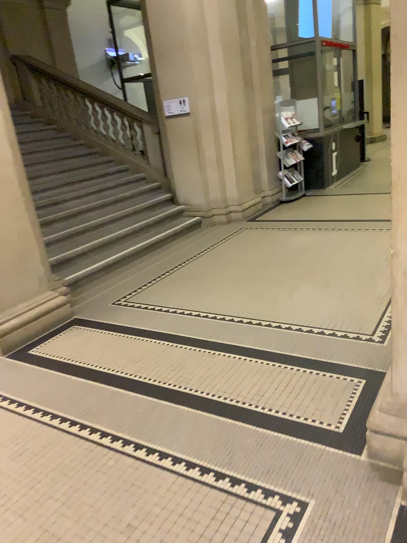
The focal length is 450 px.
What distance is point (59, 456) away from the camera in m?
2.31

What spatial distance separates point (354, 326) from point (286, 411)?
1.05 metres

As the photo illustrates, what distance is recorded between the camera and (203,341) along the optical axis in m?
3.31

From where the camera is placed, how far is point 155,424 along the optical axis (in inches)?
96.1

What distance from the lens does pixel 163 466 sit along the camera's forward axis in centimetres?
213

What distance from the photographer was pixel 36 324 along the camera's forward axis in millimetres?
3756

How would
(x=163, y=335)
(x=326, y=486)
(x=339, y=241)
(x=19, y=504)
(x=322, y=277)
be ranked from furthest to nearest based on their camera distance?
1. (x=339, y=241)
2. (x=322, y=277)
3. (x=163, y=335)
4. (x=19, y=504)
5. (x=326, y=486)

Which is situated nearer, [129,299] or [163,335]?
[163,335]

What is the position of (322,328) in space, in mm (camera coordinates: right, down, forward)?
(853, 450, 3203)

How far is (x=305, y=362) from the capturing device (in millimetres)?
2816

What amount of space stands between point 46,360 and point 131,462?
54.8 inches

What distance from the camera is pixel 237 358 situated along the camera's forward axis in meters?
3.00

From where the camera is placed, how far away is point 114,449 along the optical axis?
2.29 m

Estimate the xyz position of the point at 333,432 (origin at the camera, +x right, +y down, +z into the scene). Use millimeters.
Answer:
(635, 815, 2191)

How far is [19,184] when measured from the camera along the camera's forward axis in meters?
3.64

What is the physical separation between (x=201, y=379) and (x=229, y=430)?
54cm

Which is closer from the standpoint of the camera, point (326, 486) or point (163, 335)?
point (326, 486)

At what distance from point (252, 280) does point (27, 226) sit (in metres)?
2.05

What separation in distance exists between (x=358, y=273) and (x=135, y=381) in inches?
89.7

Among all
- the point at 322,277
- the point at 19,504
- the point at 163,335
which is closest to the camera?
the point at 19,504

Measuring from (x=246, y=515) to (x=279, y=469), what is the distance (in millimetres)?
278

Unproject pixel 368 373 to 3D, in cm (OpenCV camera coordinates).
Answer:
(97, 63, 262)

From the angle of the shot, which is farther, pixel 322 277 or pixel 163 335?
pixel 322 277
